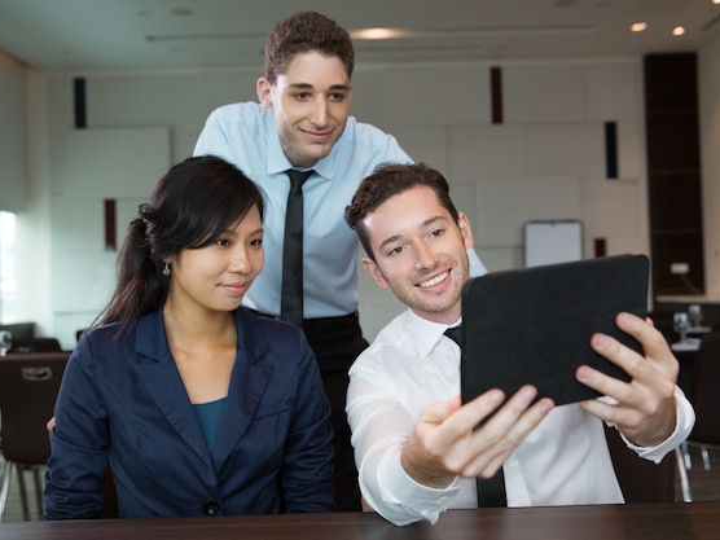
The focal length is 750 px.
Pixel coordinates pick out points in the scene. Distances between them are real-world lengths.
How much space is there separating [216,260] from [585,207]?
8466mm

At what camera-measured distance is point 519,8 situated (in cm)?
748

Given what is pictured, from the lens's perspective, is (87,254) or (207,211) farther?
(87,254)

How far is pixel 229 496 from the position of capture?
1502 millimetres

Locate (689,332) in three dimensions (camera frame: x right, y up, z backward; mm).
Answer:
(2035, -384, -4642)

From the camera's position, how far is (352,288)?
2338 mm

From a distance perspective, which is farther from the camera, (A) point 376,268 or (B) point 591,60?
(B) point 591,60

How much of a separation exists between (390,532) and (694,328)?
445 cm

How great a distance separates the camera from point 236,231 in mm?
1622

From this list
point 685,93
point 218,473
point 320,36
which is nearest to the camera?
point 218,473

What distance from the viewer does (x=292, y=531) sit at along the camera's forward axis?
3.21 feet

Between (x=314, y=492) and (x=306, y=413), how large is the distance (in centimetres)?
17

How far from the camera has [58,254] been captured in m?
9.30

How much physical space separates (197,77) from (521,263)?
4.66m

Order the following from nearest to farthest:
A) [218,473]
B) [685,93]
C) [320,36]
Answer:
1. [218,473]
2. [320,36]
3. [685,93]

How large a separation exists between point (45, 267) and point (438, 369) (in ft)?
29.6

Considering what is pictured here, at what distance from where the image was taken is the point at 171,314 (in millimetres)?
1693

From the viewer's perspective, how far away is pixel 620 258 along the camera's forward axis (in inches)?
36.1

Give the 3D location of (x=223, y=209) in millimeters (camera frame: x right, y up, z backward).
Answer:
(-291, 130, -1607)

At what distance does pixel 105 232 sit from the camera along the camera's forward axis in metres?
9.30

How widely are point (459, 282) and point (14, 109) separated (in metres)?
9.10

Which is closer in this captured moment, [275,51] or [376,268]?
[376,268]

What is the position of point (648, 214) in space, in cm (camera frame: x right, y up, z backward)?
(362, 70, -945)
